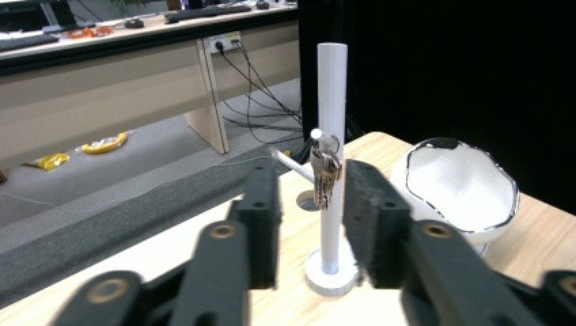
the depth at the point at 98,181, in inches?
Roughly 67.0 in from the viewpoint.

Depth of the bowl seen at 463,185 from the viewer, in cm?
Looks like 37.9 cm.

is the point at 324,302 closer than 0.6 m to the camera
Yes.

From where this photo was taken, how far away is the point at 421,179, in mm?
392 mm from the camera.

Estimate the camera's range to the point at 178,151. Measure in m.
About 1.934 m.

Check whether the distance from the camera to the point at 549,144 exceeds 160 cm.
No.

